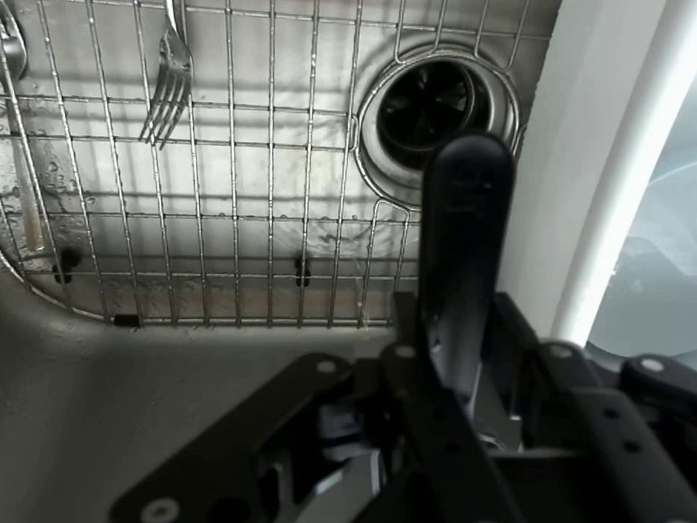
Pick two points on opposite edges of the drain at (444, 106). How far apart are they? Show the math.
Actual size: about 12.3 cm
Opposite edges: (356, 163), (503, 69)
Size in pixels = sqrt((503 - 356)^2 + (163 - 69)^2) = 174 px
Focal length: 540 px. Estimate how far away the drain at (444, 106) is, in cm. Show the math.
Depth = focal length * actual size / size in pixels = 540 * 12.3 / 174 = 38.2 cm
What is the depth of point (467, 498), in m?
0.074
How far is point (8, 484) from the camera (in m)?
0.338
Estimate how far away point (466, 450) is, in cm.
8.7
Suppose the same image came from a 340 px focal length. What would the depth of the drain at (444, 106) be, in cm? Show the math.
Depth = focal length * actual size / size in pixels = 340 * 12.3 / 174 = 24.0 cm
